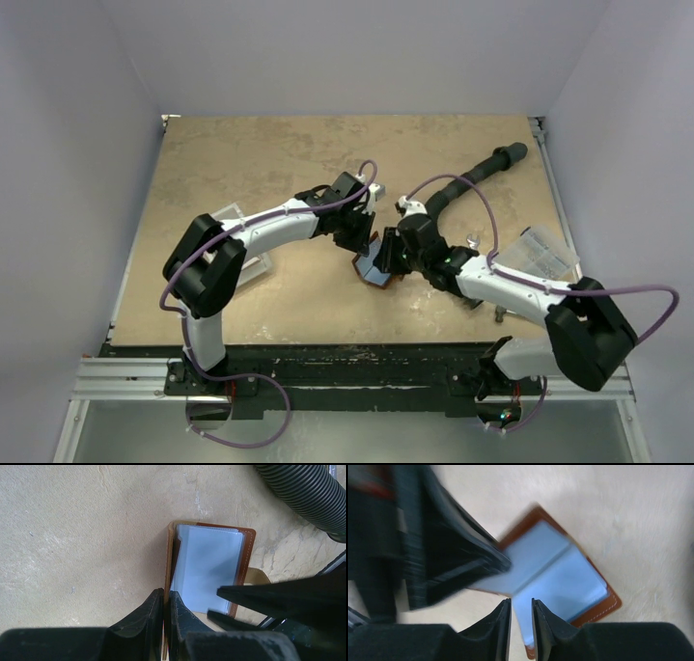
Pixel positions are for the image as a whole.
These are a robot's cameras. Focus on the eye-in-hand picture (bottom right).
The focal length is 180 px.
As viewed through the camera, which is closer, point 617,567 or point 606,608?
point 606,608

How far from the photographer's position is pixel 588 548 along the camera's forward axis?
0.606 ft

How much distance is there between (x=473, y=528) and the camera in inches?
4.63

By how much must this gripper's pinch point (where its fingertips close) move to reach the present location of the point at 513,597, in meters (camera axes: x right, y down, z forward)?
(-0.011, 0.013, 0.066)

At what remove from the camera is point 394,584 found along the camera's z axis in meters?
0.09

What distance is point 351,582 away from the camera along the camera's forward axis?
0.232 feet

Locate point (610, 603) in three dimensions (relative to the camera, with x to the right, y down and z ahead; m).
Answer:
(0.070, 0.031, 0.142)

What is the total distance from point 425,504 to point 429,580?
0.05 m

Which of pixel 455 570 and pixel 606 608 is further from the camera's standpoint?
pixel 606 608

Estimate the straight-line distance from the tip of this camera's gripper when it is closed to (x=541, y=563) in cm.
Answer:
4.9

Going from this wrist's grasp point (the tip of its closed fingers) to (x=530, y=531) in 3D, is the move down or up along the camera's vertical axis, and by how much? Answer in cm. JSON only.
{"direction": "up", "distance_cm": 5.3}

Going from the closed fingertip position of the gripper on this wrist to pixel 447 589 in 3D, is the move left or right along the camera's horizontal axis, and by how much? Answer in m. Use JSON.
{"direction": "left", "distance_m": 0.051}

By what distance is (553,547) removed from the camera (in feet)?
0.55

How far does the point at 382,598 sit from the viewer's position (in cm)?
8.5

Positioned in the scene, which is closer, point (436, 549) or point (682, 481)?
point (436, 549)

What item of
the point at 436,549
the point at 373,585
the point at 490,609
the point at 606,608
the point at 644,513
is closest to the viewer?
the point at 373,585

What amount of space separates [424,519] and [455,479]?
0.21m

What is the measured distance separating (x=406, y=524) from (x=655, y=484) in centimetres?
19.7

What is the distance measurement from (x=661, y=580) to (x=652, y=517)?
0.06 metres

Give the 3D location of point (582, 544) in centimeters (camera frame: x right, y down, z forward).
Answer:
(6.1, -2.2, 18.7)

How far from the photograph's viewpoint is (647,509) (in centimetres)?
16.2

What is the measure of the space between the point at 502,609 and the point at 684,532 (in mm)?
169

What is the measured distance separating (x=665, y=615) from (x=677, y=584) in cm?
3.1

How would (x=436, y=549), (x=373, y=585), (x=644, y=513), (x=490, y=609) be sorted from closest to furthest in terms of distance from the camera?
1. (x=373, y=585)
2. (x=436, y=549)
3. (x=644, y=513)
4. (x=490, y=609)

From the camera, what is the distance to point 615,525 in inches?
6.83

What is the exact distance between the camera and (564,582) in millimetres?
174

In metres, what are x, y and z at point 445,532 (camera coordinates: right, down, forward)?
(-0.044, -0.018, 0.097)
